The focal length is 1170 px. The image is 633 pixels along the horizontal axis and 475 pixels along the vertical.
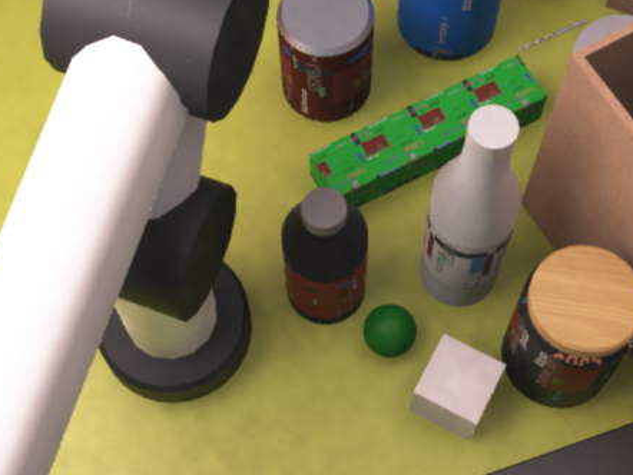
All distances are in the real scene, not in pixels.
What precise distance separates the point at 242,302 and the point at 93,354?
0.917ft

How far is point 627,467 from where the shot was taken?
0.840 m

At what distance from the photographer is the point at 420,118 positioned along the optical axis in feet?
3.022

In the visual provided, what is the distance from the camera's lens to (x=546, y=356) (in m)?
0.776

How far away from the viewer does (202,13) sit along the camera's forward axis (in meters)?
0.582

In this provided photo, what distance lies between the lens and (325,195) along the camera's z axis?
77.5 centimetres

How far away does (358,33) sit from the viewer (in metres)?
0.869

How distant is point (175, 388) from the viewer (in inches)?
33.16

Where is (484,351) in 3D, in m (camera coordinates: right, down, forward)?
(0.126, 0.085, 0.884)

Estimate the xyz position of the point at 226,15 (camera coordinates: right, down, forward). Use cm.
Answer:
(-4.5, -11.2, 58.4)

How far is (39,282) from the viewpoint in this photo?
22.39 inches

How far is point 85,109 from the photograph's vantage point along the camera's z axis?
0.587 meters

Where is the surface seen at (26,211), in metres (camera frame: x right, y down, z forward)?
(-0.145, -0.013, 0.582)
